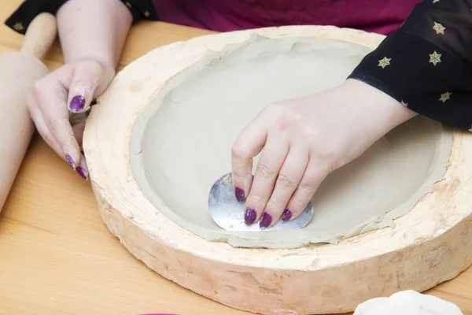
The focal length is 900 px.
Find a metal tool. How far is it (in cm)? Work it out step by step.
Location: (236, 210)
Edge pixels: (208, 200), (305, 225)
Span in pixels = sqrt((305 - 208)^2 + (225 - 200)^2) = 100 px
Physical span ≈ 9.5 cm
Depth = focal length * physical span / span in pixels = 900 * 9.5 / 100 = 85.5 cm
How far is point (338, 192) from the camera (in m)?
0.880
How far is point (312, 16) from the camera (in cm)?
110.8
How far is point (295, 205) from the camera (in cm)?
83.0
